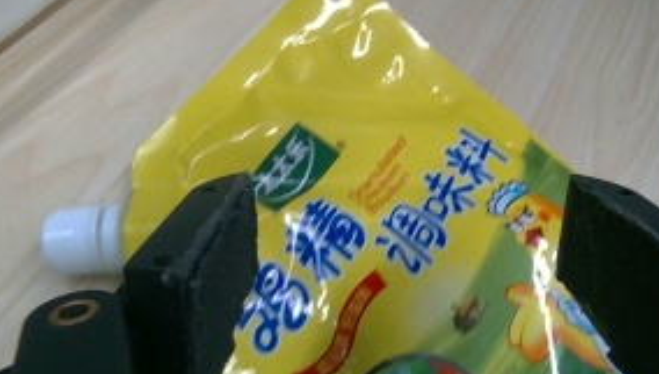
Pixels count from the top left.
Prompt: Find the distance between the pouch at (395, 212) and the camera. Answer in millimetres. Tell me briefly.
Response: The distance between the lens and the pouch at (395, 212) is 158 millimetres.

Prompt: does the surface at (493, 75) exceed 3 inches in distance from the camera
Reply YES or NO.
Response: YES

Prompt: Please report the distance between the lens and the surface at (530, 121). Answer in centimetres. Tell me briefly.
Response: The depth of the surface at (530, 121) is 20.8 centimetres.

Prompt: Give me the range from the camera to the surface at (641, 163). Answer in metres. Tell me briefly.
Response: The camera sees the surface at (641, 163) at a depth of 0.204 metres.

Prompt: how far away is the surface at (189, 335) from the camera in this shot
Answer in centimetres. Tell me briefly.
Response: The surface at (189, 335) sits 6.8 centimetres from the camera.

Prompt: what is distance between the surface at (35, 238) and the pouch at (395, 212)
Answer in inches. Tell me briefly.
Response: Measured in 3D, the distance from the surface at (35, 238) to the pouch at (395, 212) is 4.5 inches.

